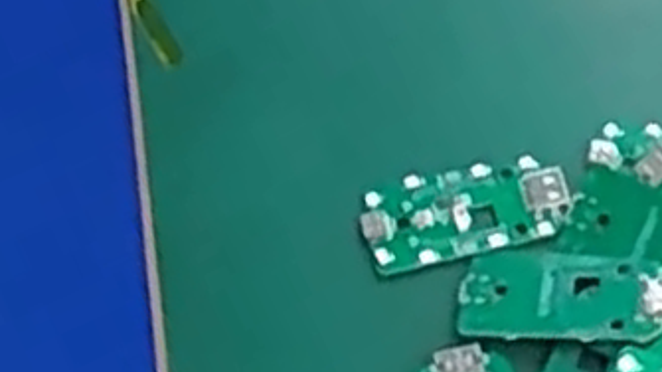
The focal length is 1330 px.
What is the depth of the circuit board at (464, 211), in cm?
41.8
